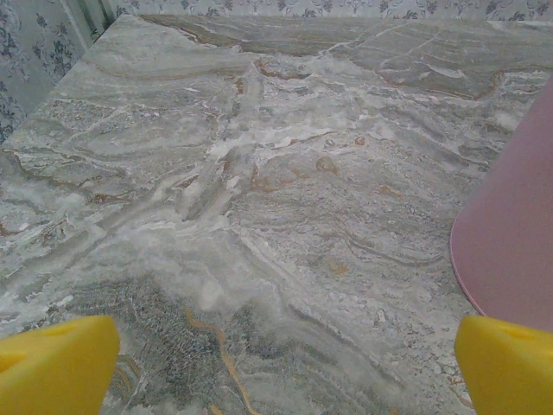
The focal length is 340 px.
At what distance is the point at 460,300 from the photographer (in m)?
0.16

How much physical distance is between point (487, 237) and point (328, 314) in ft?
0.26

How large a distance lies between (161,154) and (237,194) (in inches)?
2.67

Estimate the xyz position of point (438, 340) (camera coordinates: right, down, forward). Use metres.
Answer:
(0.071, 0.059, 0.151)

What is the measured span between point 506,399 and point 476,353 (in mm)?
12

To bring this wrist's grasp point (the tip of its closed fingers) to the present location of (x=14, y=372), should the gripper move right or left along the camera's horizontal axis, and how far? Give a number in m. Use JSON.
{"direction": "left", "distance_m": 0.051}

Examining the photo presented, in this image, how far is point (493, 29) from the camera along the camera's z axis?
0.33 metres

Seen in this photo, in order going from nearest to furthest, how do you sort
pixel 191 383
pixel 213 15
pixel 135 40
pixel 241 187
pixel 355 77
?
pixel 191 383 < pixel 241 187 < pixel 355 77 < pixel 135 40 < pixel 213 15

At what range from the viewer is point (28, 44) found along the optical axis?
13.27 inches

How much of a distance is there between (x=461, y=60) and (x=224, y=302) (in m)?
0.29

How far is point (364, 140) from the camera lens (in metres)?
0.23

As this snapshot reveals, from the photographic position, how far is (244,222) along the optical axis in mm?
194

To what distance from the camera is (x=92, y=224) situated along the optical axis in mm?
197

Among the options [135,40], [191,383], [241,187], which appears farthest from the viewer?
[135,40]

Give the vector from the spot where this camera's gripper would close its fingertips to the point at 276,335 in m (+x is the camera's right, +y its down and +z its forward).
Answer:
(-0.003, 0.023, 0.062)

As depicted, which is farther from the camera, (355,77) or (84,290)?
(355,77)

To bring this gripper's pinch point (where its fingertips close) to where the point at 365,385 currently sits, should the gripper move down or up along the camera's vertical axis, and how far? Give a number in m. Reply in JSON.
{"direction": "down", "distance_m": 0.039}

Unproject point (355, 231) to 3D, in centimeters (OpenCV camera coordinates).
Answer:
(4.2, 1.3, 18.9)

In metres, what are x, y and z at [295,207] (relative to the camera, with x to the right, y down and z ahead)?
(0.009, 0.000, 0.200)

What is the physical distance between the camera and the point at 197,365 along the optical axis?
0.484 ft

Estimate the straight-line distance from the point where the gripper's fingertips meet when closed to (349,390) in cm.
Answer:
6.7

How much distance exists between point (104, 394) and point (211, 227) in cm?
11.1

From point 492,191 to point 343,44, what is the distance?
233 mm

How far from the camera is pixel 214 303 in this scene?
0.541ft

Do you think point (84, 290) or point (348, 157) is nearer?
point (84, 290)

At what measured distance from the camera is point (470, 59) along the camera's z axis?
0.977ft

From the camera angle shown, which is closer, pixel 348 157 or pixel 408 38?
pixel 348 157
